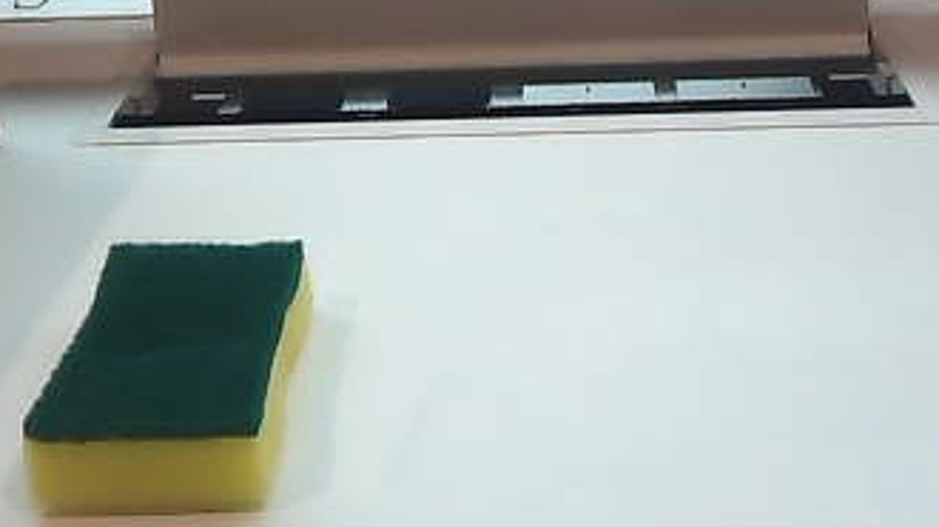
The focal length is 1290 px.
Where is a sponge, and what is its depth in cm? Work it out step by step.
Pixel: (157, 414)
Edges: (52, 377), (288, 377)
Size in pixels = 288 - 52 = 236 px
Real size ~ 7.1 cm
Distance = focal length * real size / size in pixels = 1290 * 7.1 / 236 = 38.8 cm
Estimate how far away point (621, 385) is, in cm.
42.1
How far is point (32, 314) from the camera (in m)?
0.479
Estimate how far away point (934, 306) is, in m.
0.450
